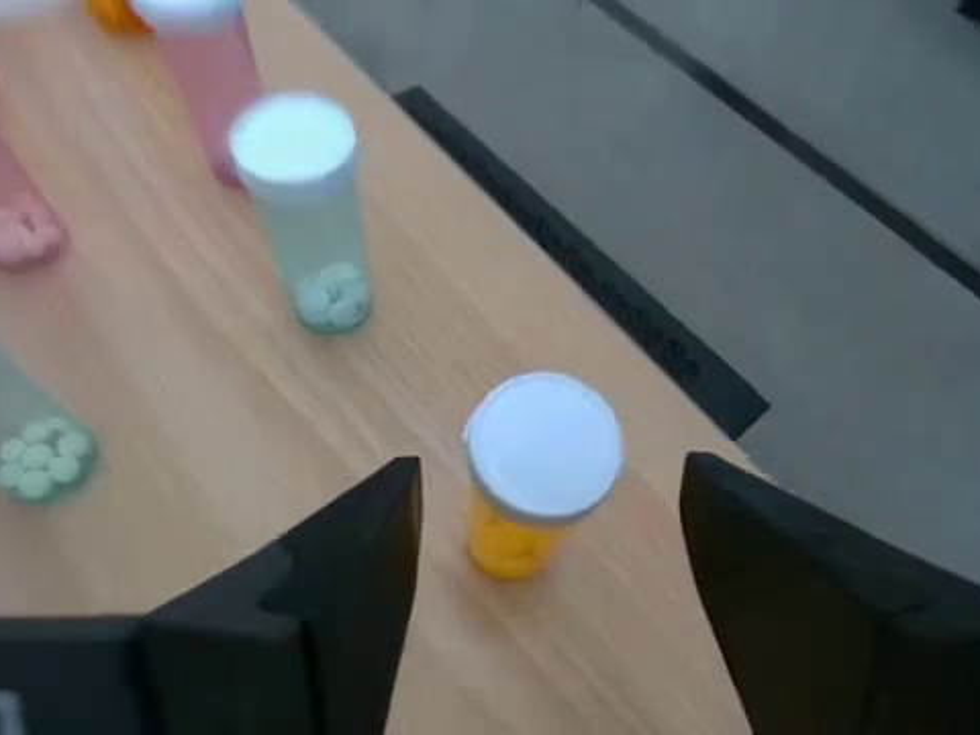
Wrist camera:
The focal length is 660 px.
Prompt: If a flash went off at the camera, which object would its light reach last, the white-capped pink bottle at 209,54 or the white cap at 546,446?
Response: the white-capped pink bottle

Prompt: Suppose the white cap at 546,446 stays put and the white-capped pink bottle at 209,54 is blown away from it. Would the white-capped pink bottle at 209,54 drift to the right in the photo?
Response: no

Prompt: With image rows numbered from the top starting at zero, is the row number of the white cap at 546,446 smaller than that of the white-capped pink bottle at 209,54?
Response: no

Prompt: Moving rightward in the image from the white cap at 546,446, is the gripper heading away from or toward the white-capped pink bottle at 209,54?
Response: away from

